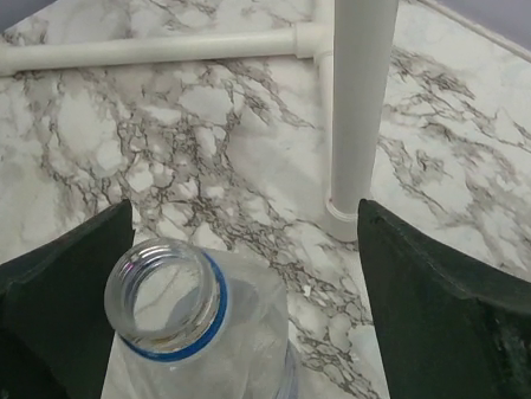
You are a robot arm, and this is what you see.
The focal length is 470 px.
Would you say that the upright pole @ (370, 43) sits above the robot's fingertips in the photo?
yes
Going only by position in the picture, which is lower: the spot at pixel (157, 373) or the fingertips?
the spot at pixel (157, 373)
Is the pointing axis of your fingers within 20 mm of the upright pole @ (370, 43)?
no
